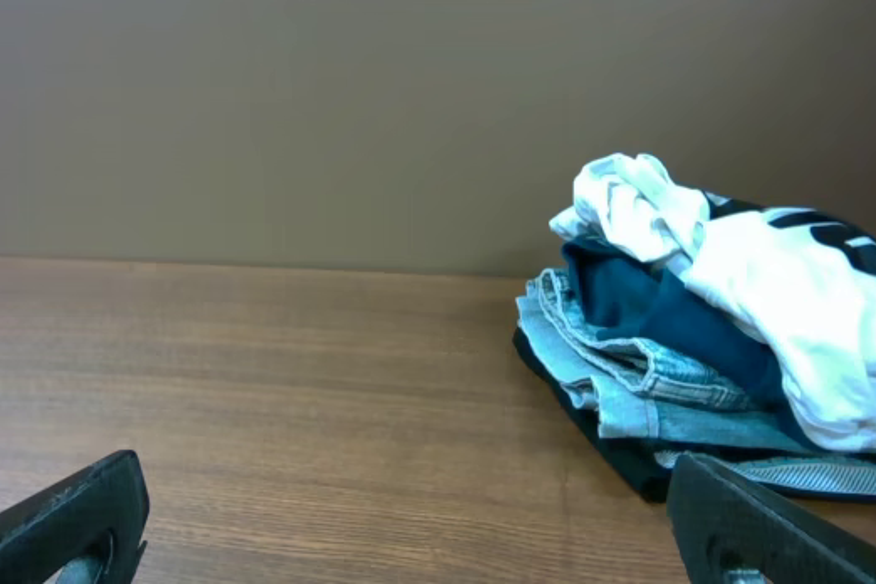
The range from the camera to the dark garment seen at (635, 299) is 37.7 cm.
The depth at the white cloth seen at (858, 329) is 28.8 cm.
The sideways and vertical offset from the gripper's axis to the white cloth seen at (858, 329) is 23.3 cm to the right and 7.2 cm down.
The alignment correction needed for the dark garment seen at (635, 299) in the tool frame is 14.8 cm to the right and 9.7 cm down.
